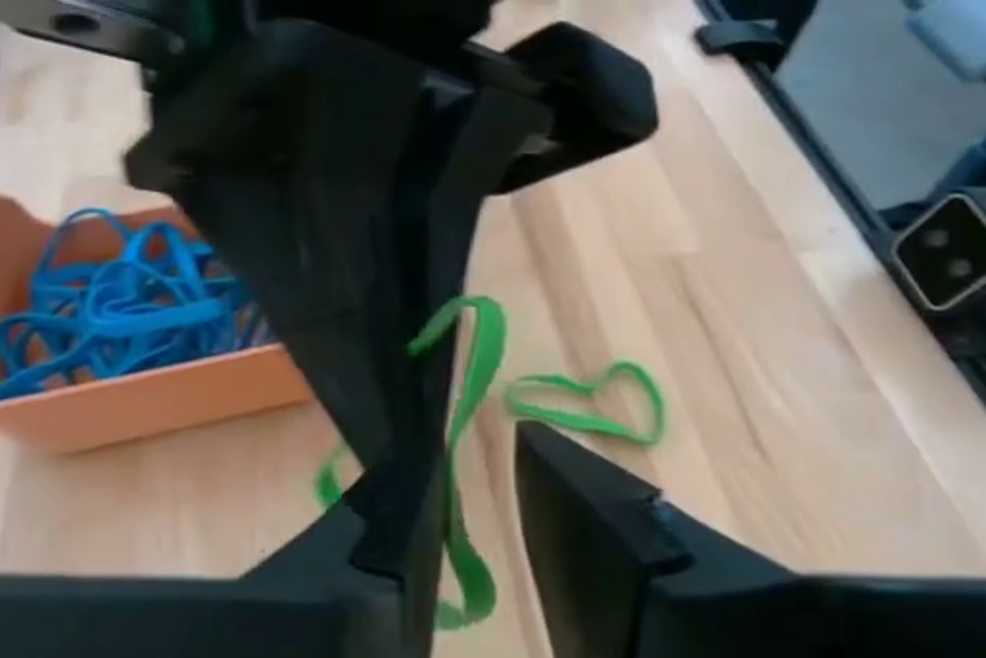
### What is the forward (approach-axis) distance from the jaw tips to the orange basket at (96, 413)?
0.100 m

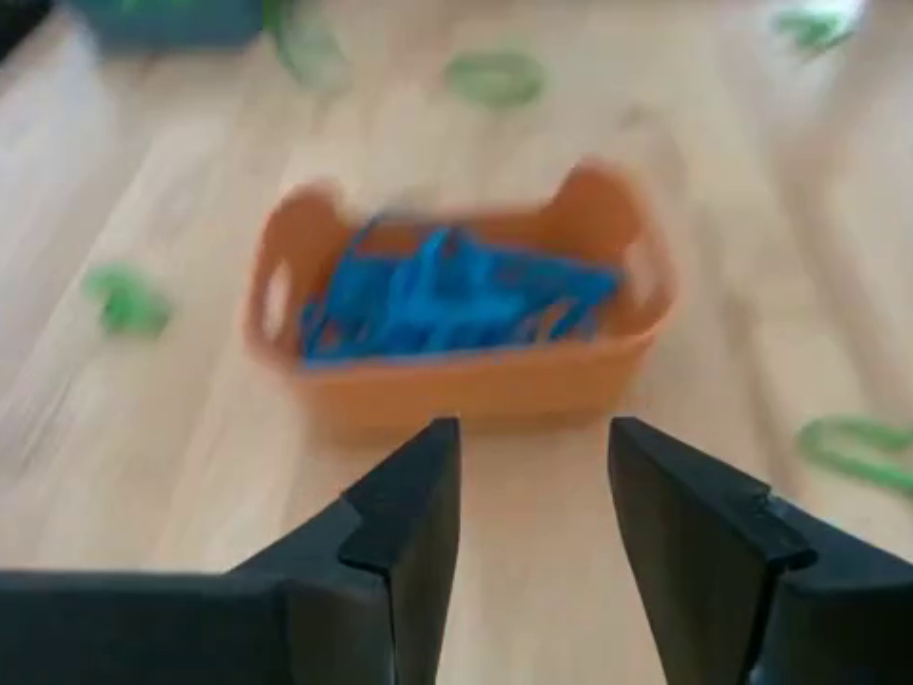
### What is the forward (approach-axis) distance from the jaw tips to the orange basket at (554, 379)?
0.105 m

